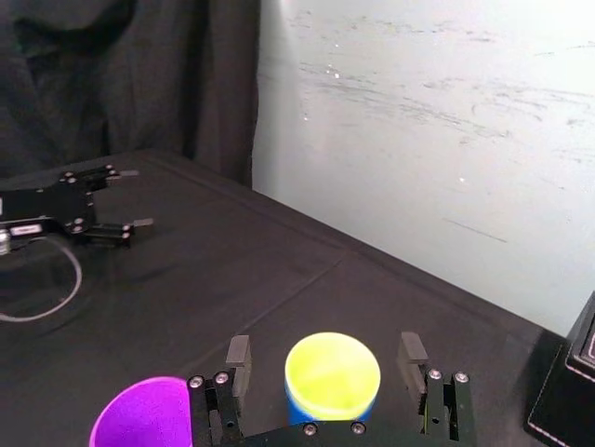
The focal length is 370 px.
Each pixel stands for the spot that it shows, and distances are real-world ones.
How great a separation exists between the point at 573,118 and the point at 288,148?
615mm

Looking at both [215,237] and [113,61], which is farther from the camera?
[113,61]

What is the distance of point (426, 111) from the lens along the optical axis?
0.685 m

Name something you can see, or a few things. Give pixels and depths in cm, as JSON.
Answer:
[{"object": "purple cup", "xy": [139, 415], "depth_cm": 24.8}, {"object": "yellow-green cup", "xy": [333, 372], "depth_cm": 26.4}]

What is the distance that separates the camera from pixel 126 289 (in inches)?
17.32

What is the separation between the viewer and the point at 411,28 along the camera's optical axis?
2.141 feet

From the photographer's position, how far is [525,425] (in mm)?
311

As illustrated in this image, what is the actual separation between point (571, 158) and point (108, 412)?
2.184 feet

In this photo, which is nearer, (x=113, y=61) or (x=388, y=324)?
(x=388, y=324)

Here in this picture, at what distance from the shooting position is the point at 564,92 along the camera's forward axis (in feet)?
1.753

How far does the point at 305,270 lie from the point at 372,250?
0.363 feet

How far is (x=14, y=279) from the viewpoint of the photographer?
44.0cm

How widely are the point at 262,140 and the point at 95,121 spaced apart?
16.47 inches

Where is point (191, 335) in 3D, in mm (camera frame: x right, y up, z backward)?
(-116, -112, -384)

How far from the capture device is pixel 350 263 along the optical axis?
0.507m

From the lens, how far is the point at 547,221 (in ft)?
1.988

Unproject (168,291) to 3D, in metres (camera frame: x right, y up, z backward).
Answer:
(-0.160, -0.075, -0.442)

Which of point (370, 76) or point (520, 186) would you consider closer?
point (520, 186)
